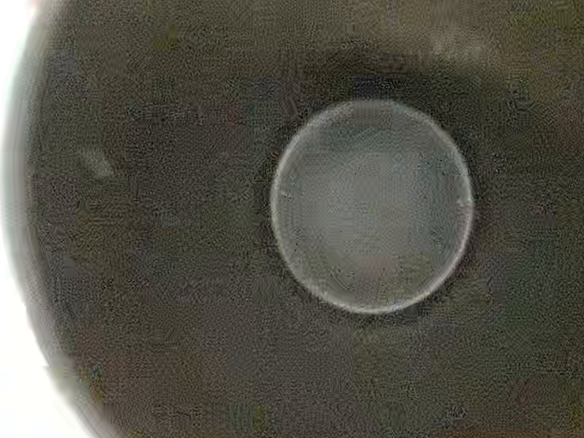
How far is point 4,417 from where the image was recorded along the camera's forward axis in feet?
0.616

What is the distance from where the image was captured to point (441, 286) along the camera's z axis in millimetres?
144

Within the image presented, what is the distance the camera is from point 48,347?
0.218ft

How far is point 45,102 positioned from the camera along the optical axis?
2.81 inches

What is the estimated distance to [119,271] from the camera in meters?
0.085

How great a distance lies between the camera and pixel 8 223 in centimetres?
6.8

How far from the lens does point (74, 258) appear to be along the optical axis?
3.01 inches

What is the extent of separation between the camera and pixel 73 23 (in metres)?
0.071

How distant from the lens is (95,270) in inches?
3.16
